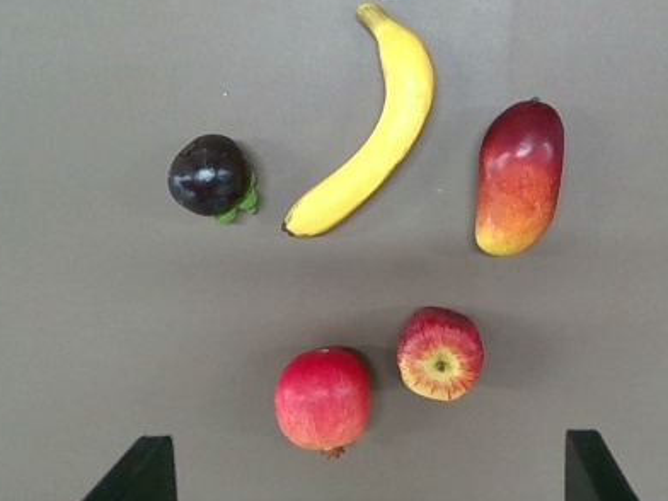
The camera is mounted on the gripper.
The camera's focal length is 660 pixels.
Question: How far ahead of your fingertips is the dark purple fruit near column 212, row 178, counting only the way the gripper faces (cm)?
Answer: Approximately 33.0 cm

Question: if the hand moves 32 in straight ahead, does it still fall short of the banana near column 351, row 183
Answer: No

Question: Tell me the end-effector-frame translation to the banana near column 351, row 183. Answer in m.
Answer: Left 0.040 m / up 0.043 m / forward 0.350 m

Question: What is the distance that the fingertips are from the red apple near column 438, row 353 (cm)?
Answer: Approximately 33.6 cm

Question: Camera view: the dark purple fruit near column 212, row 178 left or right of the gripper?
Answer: Left

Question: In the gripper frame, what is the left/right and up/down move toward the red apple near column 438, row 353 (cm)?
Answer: Right 2.7 cm / down 8.3 cm

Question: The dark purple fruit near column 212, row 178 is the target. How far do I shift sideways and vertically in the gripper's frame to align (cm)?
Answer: Left 14.1 cm / up 4.8 cm

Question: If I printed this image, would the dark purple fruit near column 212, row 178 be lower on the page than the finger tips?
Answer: No

